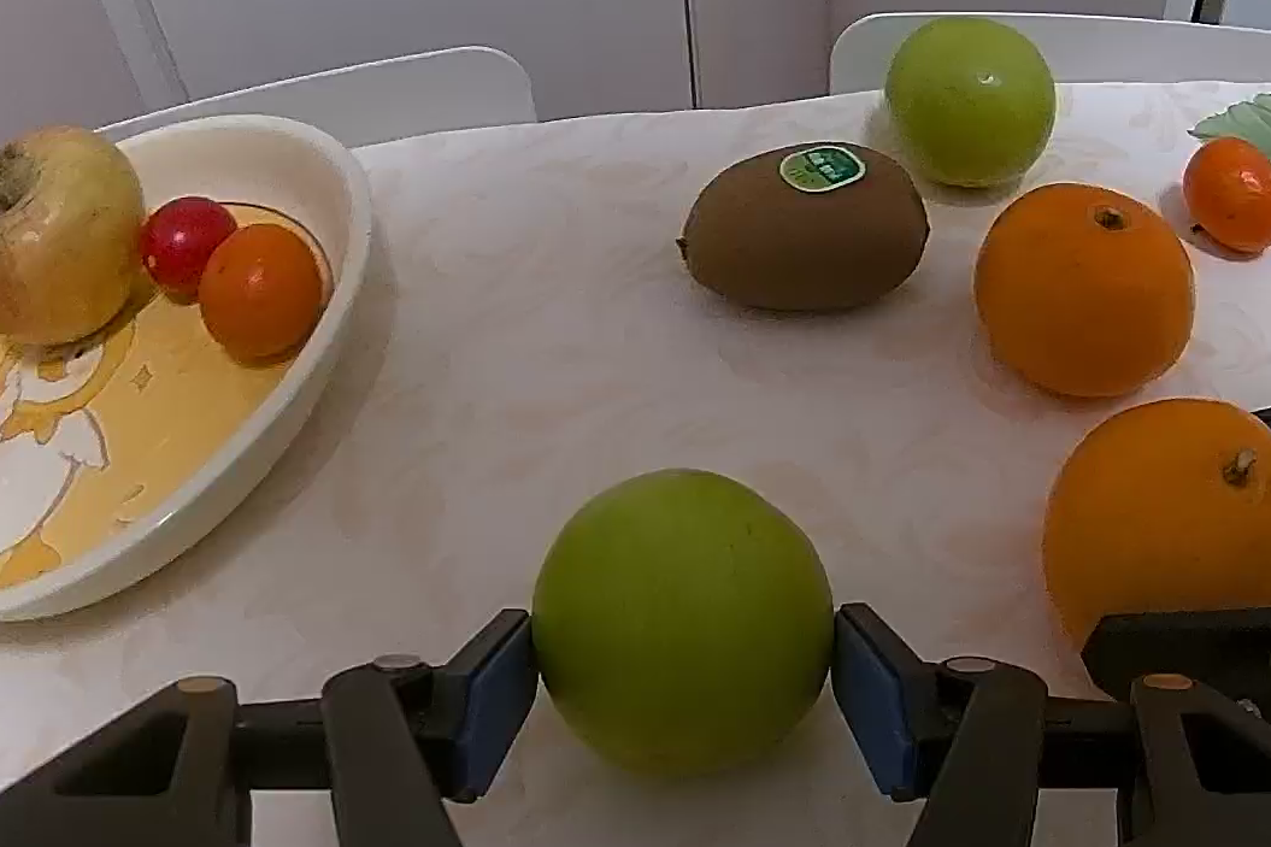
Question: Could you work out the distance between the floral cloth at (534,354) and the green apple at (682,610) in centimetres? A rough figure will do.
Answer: about 12 cm

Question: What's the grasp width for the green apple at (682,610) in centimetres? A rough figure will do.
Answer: about 5 cm

